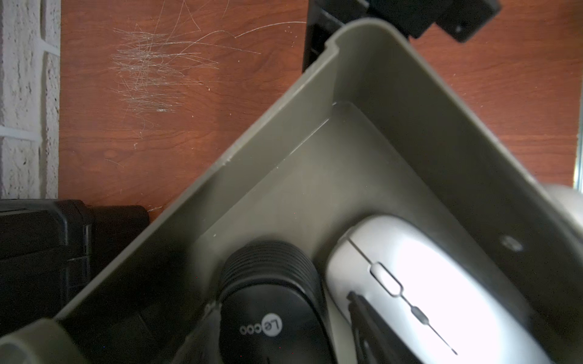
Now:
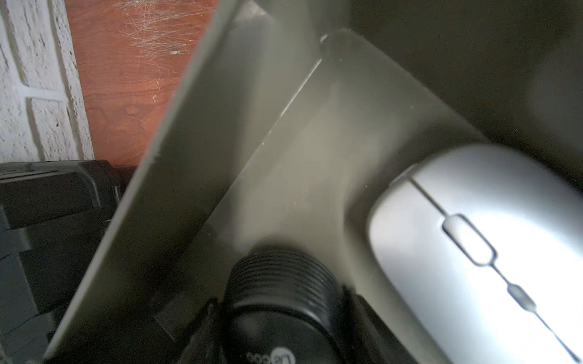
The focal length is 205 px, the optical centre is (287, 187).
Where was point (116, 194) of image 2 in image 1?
[86, 232]
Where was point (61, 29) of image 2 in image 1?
[51, 79]
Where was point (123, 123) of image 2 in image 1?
[98, 165]
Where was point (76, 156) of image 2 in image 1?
[37, 195]
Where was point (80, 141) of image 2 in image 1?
[46, 180]
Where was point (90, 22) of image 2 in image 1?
[82, 77]
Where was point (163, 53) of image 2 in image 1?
[150, 109]
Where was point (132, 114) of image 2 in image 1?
[109, 157]
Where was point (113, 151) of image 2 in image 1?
[80, 191]
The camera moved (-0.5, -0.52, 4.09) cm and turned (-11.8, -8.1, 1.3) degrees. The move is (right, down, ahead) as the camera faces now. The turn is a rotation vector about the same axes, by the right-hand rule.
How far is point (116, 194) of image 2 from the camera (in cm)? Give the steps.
Same point in image 1: (86, 232)
Lens distortion: small
With the camera's turn undone = (86, 232) rotated by (11.8, 8.1, -1.3) degrees = (140, 190)
Shift in x = 140 - 116 = 24 px
Pixels from centre = 140 - 287 = -147 px
Depth = (focal length * move right - pixels from centre * move ahead) / shift = (205 * (-0.5) - (-147) * 4.09) / 24 = (-102.5 - (-601.23)) / 24 = 498.73 / 24 = 20.8 cm
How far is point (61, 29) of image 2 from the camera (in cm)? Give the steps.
Same point in image 1: (51, 79)
Lens distortion: small, but non-square pixels can throw off triangulation
Depth by eye ≈ 30.6 cm
